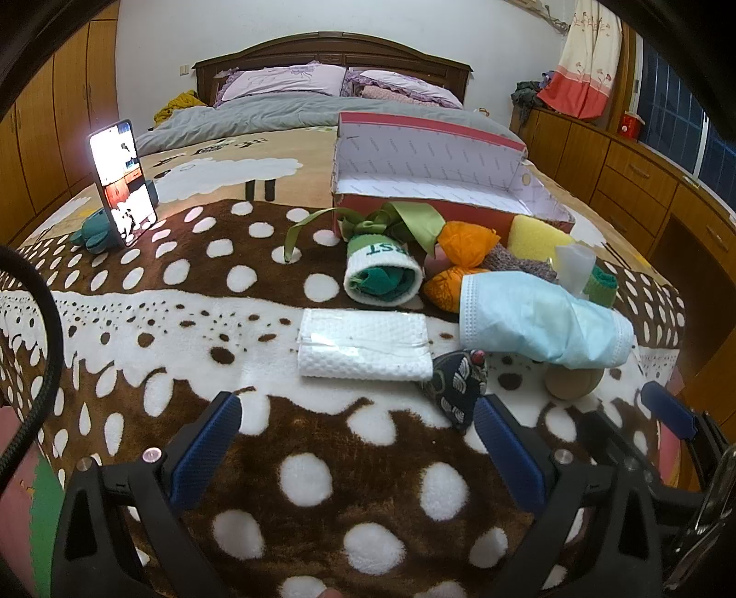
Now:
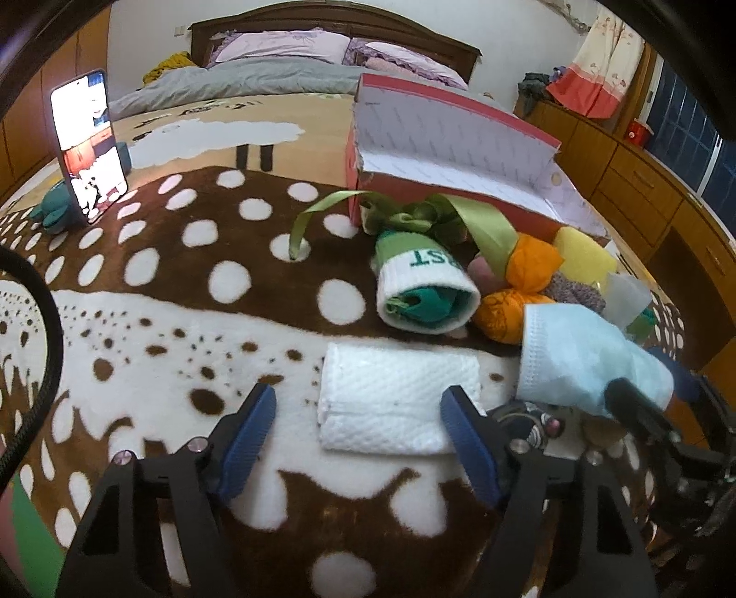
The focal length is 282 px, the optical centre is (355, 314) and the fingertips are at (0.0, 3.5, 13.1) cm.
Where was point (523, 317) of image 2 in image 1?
[461, 285]
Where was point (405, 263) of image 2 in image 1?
[363, 254]
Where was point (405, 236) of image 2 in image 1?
[367, 237]
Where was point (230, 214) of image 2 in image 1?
[242, 234]
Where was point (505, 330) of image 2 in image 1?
[451, 299]
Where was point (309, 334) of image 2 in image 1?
[296, 309]
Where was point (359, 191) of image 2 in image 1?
[332, 208]
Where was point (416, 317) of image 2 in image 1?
[371, 290]
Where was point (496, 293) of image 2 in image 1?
[443, 272]
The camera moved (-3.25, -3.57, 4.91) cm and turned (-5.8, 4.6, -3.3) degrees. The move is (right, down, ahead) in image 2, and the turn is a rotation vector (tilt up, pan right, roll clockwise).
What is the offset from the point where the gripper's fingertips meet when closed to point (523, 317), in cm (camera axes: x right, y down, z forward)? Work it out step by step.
In image 1: (461, 285)
Lens distortion: too large to triangulate
Depth by eye ≈ 13.8 cm
Right of the camera ≈ 9.4 cm
Down from the camera ≈ 0.2 cm
From the fingertips = (right, down, depth) - fingertips = (9.4, 0.2, 13.8) - (0.0, 3.5, 13.1) = (9.4, -3.3, 0.7) cm
Would the fingertips close on that exact spot? no
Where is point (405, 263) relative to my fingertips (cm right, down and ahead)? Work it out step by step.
In image 1: (363, 254)
Lens distortion: small
Without the rotation = (363, 254) rotated by (5.8, -4.6, 3.3) degrees = (345, 223)
Disparity in x = 345 - 405 = -60 px
Pixels from centre = 345 - 355 = -10 px
Depth = (focal length × move right - pixels from centre × move ahead) / disparity = (282 × (-3.25) - (-10) × 4.91) / (-60) = (-916.5 - (-49.1)) / (-60) = -867.4 / (-60) = 14.5 cm
Right of the camera = (x - centre x) × depth / focal length = (405 - 355) × 14.5 / 282 = 2.6 cm
Down from the camera = (y - centre y) × depth / focal length = (263 - 314) × 14.5 / 282 = -2.6 cm
From the fingertips = (right, down, depth) - fingertips = (2.6, -2.6, 14.5) - (0.0, 3.5, 13.1) = (2.6, -6.1, 1.4) cm
Would the fingertips close on that exact spot? no
